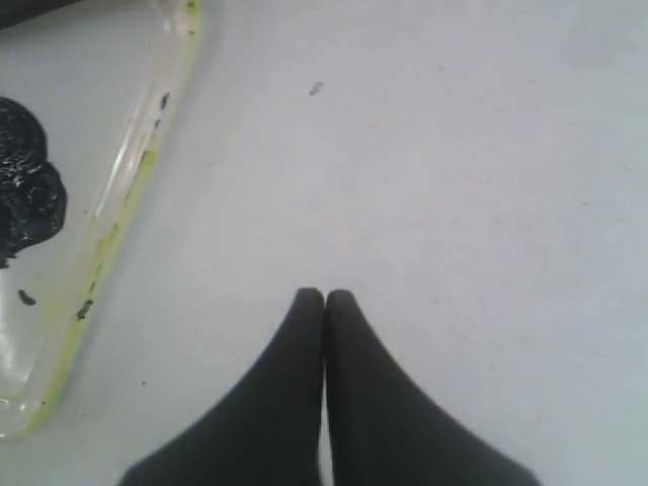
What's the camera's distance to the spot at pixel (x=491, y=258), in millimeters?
approx. 262 mm

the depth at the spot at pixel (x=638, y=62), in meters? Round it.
approx. 0.24 m

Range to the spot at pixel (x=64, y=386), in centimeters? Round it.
approx. 27 cm

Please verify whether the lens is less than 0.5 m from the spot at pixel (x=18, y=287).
yes

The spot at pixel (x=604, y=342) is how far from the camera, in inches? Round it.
approx. 11 in

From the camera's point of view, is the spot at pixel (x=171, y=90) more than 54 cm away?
no

